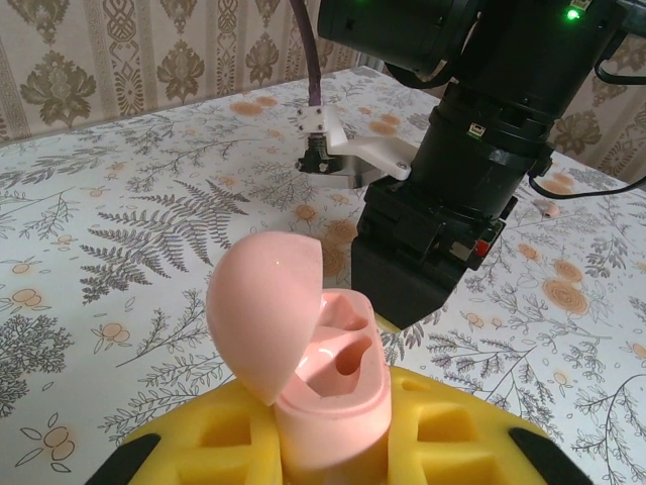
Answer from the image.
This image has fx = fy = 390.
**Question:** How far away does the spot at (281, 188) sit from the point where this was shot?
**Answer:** roughly 14.9 in

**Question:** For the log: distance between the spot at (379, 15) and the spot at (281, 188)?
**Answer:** roughly 8.9 in

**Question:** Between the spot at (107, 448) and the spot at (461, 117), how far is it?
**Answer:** roughly 9.2 in

